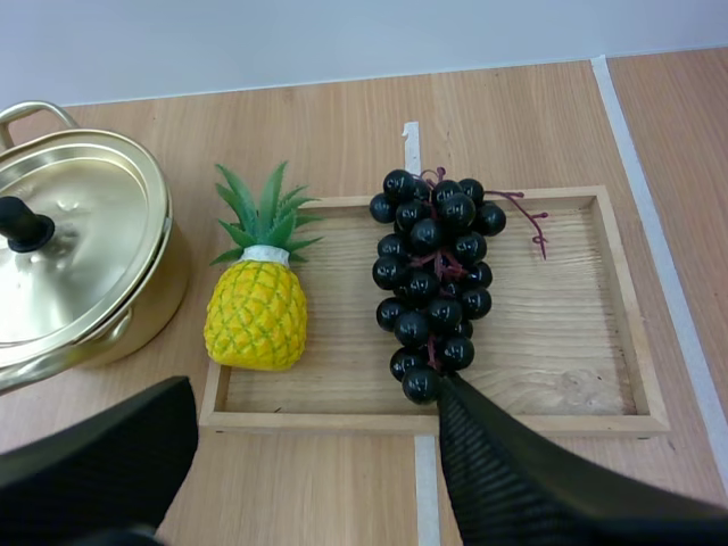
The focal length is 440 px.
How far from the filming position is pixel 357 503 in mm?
253

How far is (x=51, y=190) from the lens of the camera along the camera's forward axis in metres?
0.289

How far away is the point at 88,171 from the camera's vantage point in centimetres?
29.6

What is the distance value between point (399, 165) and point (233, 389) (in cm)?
21.0

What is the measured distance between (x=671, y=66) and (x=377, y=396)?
36.5 centimetres

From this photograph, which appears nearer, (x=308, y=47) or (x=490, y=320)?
(x=490, y=320)

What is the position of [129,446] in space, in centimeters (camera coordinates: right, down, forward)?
(-4.7, 3.3, 8.6)

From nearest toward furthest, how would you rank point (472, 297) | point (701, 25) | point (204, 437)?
point (472, 297) → point (204, 437) → point (701, 25)

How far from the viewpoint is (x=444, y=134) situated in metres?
0.363

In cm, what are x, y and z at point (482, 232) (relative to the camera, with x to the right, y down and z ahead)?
(7.1, -2.8, 27.7)

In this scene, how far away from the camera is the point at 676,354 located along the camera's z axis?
26.8 centimetres

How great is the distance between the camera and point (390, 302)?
262mm

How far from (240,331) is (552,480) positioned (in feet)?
0.653

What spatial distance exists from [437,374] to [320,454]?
0.305ft

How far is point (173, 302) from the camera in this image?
31.1 centimetres

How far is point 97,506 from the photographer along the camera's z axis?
7.6 centimetres

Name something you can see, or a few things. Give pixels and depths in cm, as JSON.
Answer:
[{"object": "pineapple", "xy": [256, 314], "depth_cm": 24.1}]

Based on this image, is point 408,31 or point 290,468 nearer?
point 290,468
